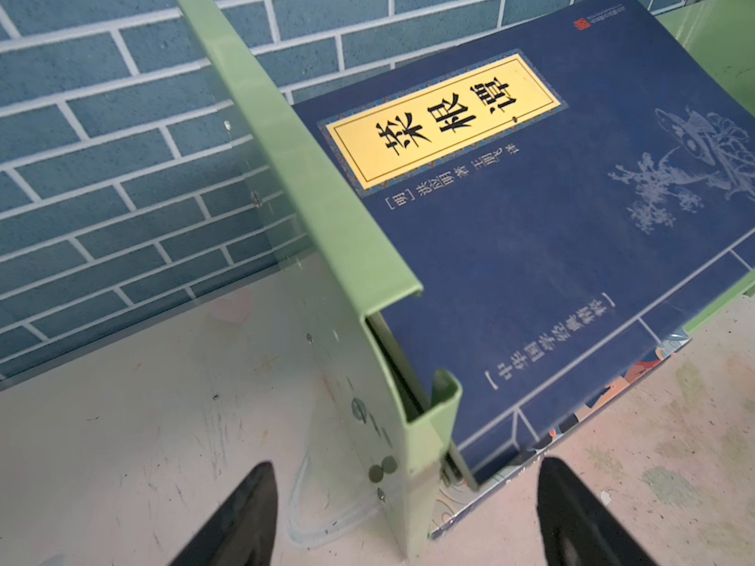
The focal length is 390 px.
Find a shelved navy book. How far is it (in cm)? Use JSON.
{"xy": [576, 191], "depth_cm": 15.4}
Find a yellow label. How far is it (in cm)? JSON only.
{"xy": [399, 135], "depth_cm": 16.0}
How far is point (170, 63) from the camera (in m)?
0.34
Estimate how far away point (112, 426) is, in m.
0.41
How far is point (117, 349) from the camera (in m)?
0.46
